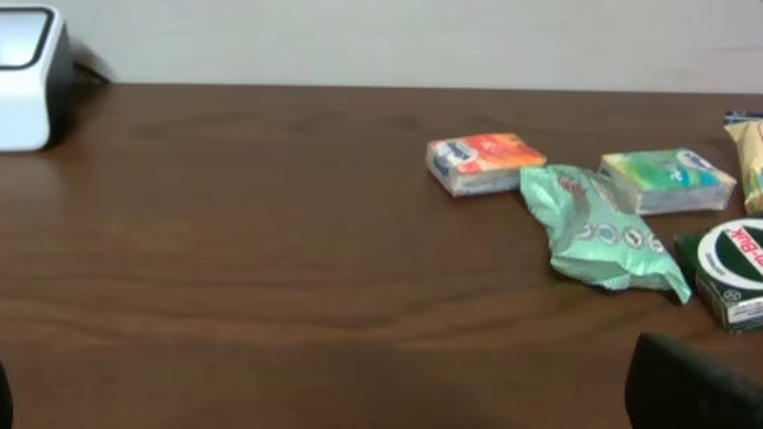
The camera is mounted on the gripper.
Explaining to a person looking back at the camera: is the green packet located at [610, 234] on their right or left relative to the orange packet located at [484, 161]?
left
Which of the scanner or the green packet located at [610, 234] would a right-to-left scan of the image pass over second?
the scanner
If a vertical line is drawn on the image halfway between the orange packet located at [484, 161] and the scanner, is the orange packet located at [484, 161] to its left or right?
right
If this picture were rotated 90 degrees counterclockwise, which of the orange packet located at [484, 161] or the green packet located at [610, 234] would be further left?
the orange packet
